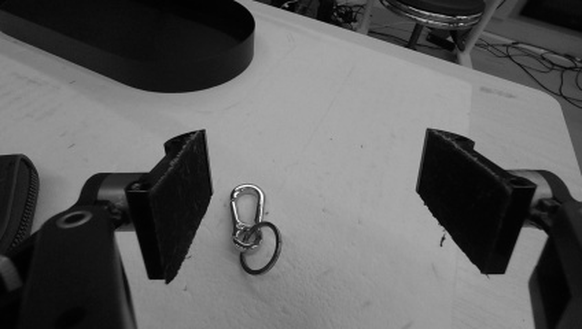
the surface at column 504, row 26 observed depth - 229.4 cm
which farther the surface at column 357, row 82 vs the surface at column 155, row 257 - the surface at column 357, row 82
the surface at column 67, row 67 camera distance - 27.1 cm
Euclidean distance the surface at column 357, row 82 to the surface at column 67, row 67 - 27.5 cm
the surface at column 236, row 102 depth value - 26.5 cm
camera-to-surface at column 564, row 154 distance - 25.2 cm
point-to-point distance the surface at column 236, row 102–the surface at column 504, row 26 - 283.7 cm
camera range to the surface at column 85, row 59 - 26.5 cm
